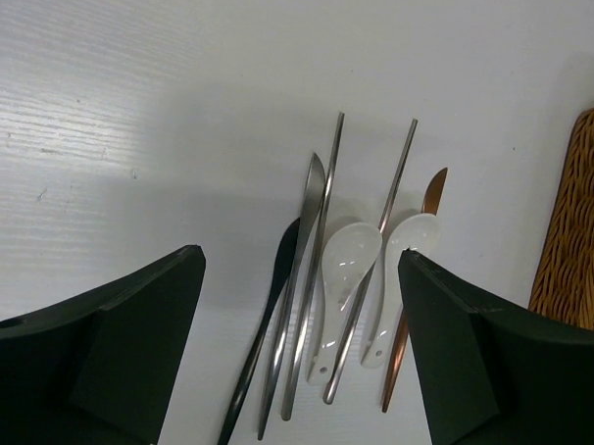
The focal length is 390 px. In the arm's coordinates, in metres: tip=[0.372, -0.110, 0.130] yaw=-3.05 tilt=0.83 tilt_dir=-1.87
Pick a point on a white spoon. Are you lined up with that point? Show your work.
White spoon: pixel (351, 251)
Spot straight below the gripper: (237, 216)
Offset right in the image ≈ 0.077 m
Offset up in the image ≈ -0.025 m
Image right, in the arm's axes = (cos(yaw), sin(yaw)) = (cos(-3.05), sin(-3.05)) = (-0.996, -0.091)
Image up, in the arm's axes = (-sin(yaw), cos(yaw)) = (0.091, -0.996)
Move = offset right * image right + offset up * image up = 0.077 * (-0.996, -0.091) + (-0.025) * (0.091, -0.996) = (-0.079, 0.018) m
Target = tip + move = (0.372, -0.110) + (-0.079, 0.018) = (0.293, -0.092) m
Length of the move = sqrt((-0.079)^2 + 0.018^2) = 0.081 m
Lined up (within 0.02 m)? 0.081 >= 0.02, so no
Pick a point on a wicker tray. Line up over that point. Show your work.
Wicker tray: pixel (580, 287)
Spot straight below the gripper: (237, 216)
Offset right in the image ≈ 0.281 m
Offset up in the image ≈ -0.066 m
Image right, in the arm's axes = (cos(yaw), sin(yaw)) = (cos(-3.05), sin(-3.05)) = (-0.996, -0.091)
Image up, in the arm's axes = (-sin(yaw), cos(yaw)) = (0.091, -0.996)
Move = offset right * image right + offset up * image up = 0.281 * (-0.996, -0.091) + (-0.066) * (0.091, -0.996) = (-0.286, 0.040) m
Target = tip + move = (0.372, -0.110) + (-0.286, 0.040) = (0.086, -0.070) m
Length of the move = sqrt((-0.286)^2 + 0.040^2) = 0.289 m
Already lined up (within 0.02 m)? 0.289 >= 0.02, so no
